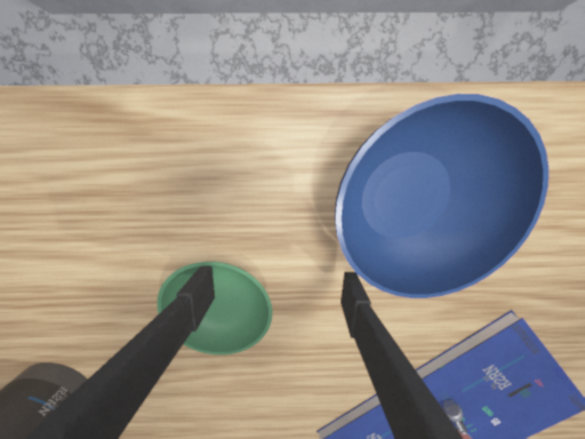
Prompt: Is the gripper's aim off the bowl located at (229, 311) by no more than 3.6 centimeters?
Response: no

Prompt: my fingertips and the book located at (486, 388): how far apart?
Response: 24.4 centimeters

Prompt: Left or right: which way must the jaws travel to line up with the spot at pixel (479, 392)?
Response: right

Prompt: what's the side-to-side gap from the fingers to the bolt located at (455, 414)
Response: right 16.6 centimeters

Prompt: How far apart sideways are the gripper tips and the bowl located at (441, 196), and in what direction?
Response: right 11.9 centimeters

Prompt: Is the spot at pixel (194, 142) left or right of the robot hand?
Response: left

